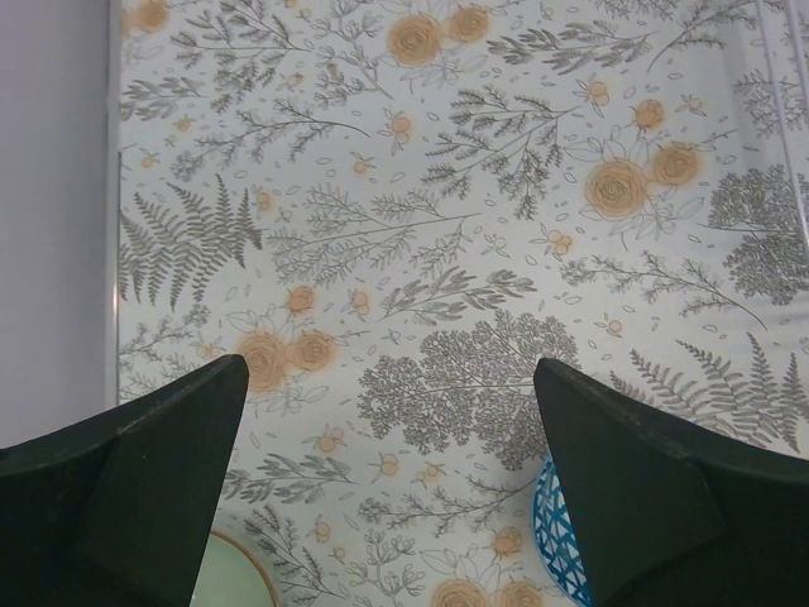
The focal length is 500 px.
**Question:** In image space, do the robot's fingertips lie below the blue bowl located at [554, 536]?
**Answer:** no

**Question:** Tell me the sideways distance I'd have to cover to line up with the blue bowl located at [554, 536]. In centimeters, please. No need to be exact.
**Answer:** 9 centimeters to the right

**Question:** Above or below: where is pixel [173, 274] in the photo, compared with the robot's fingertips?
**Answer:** above

